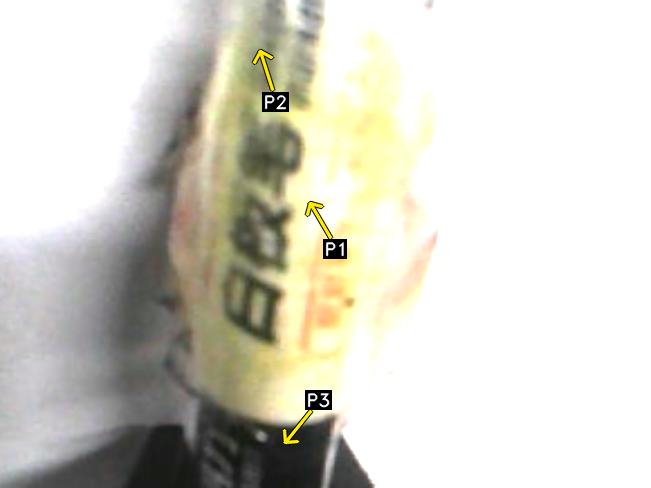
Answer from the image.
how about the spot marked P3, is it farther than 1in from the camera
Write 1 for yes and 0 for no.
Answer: 1
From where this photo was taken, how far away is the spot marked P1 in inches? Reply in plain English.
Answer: Estimated at 3.0in.
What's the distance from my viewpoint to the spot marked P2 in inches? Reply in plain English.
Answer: 2.8in from the camera.
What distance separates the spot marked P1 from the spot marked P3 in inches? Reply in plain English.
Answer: My estimate is 1.0in.
